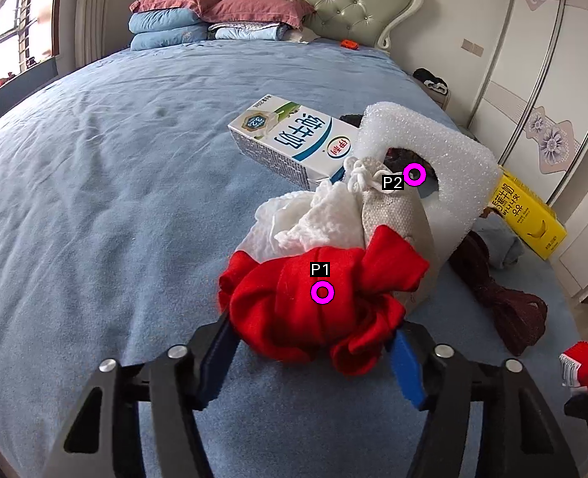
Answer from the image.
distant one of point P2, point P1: Point P2.
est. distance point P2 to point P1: 19.1 cm.
